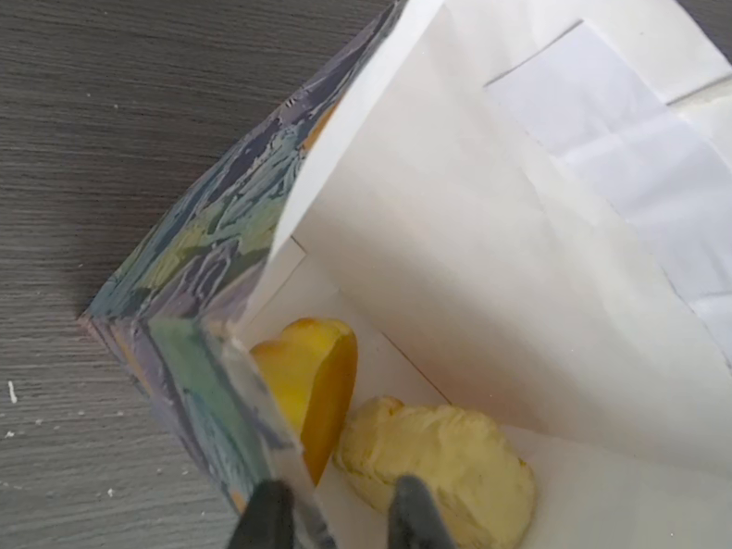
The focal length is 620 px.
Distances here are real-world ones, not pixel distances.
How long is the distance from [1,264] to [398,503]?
27.2cm

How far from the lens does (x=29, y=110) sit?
0.978 ft

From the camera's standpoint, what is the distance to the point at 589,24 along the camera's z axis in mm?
136

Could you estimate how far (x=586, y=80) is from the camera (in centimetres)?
15.0

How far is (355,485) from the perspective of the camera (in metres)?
0.310

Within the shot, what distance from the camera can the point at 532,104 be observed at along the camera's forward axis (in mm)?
162

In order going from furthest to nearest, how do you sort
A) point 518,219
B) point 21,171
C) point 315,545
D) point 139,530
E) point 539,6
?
point 139,530, point 21,171, point 518,219, point 539,6, point 315,545

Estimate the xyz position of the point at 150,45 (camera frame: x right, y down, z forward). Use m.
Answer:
(-0.123, -0.122, 0.329)

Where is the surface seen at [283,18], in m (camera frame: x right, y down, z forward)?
(-0.052, -0.152, 0.371)

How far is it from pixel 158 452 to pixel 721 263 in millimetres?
265

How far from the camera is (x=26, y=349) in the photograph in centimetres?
29.6

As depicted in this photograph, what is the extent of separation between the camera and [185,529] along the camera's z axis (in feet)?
1.085

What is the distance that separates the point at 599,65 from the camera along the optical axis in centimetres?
14.5

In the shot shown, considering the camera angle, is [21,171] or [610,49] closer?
[610,49]

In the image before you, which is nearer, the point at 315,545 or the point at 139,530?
the point at 315,545

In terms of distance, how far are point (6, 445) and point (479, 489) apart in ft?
0.705

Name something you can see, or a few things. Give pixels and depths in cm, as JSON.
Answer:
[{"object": "paper bag", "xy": [527, 249], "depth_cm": 21.8}]

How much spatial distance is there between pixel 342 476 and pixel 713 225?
0.202 meters
